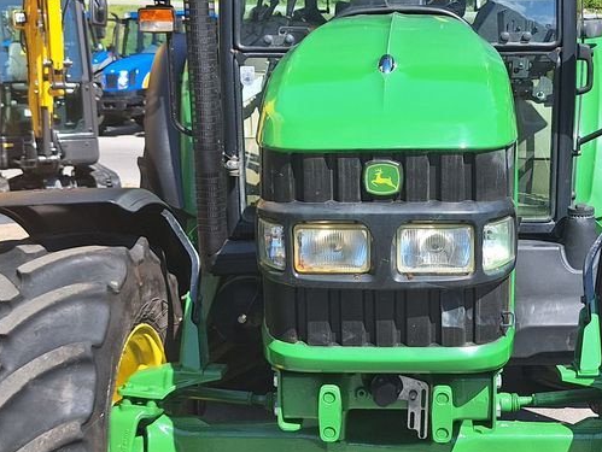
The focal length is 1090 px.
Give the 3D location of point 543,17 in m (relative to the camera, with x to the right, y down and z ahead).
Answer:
(0.89, -0.76, 3.94)

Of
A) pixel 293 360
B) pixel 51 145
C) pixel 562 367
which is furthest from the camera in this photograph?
pixel 51 145

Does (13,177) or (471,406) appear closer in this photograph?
(471,406)

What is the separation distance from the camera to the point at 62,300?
3031 mm

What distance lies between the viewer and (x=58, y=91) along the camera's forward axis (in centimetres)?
1175

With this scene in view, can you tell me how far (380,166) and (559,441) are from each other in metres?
0.95

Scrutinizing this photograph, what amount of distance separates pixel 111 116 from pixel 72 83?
8.23 m

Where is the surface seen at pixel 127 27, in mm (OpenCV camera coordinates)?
(-3556, -4100, 22776)

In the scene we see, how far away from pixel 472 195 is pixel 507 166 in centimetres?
17

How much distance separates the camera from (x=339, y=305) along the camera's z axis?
2843 mm

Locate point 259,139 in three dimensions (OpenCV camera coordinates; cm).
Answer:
(-11, -24, 298)

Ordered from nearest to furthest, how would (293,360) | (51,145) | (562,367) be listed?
(293,360) < (562,367) < (51,145)

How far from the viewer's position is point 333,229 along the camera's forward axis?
2.78 metres

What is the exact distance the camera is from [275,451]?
3097mm

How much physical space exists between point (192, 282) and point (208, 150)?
0.48 metres

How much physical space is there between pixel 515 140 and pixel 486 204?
274 millimetres

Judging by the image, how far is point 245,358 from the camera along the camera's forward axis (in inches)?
155

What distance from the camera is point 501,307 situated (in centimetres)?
288

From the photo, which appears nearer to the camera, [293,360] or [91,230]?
[293,360]

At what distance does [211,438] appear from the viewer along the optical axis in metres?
3.13

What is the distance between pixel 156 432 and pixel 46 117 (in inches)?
356

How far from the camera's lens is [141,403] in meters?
3.21

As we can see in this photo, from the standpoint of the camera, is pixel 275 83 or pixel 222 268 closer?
pixel 275 83
